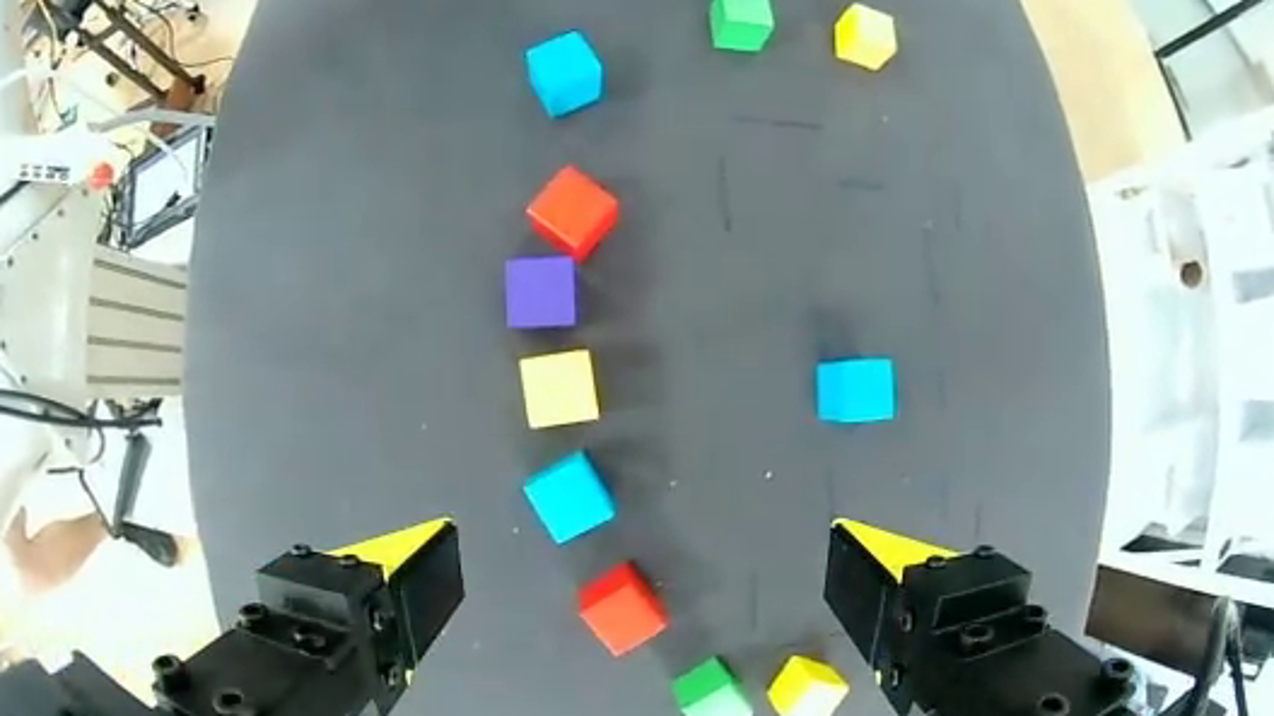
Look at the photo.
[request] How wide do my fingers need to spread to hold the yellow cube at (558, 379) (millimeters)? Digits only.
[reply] 30
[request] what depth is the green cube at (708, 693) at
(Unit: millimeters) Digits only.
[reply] 216
